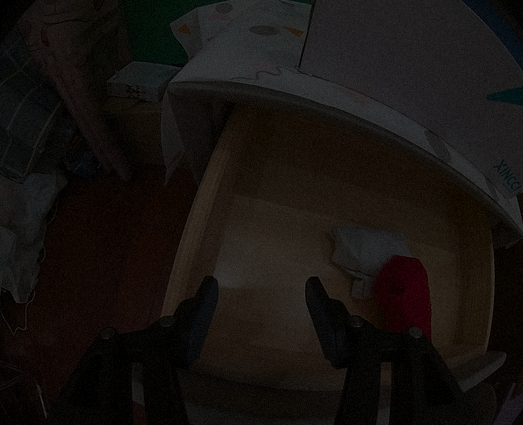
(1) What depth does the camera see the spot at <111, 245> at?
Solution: 479 millimeters
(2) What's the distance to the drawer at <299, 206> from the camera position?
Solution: 231 millimeters
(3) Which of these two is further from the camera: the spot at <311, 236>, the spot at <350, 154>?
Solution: The spot at <350, 154>
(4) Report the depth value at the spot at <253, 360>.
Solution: 119 millimeters
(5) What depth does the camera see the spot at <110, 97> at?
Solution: 392 millimeters
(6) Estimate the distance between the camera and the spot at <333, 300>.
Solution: 87 millimeters
